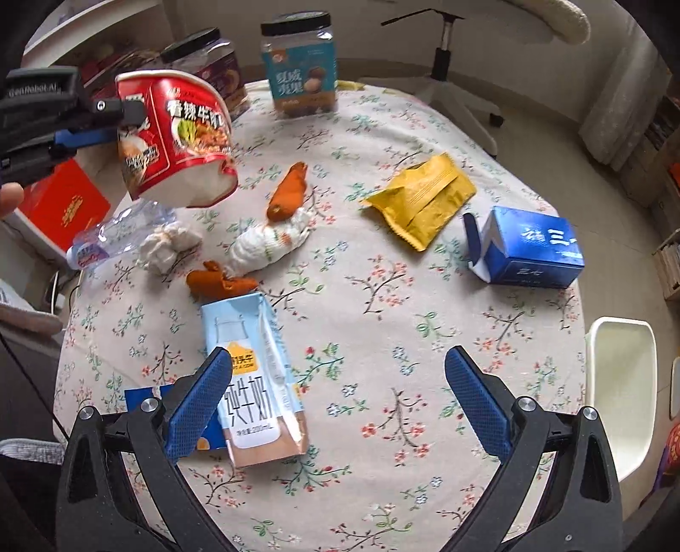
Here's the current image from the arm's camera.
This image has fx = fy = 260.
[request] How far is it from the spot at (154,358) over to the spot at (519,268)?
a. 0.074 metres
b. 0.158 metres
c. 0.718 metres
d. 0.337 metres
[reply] d
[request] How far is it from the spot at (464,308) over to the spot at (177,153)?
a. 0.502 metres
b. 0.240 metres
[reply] b
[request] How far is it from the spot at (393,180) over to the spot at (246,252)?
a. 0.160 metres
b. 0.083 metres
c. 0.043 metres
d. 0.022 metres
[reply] a
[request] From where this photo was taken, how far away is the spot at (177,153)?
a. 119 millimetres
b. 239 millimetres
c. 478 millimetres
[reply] a
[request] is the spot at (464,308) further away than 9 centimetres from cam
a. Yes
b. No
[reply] a
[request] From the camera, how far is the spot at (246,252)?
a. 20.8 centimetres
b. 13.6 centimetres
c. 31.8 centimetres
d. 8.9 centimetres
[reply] a
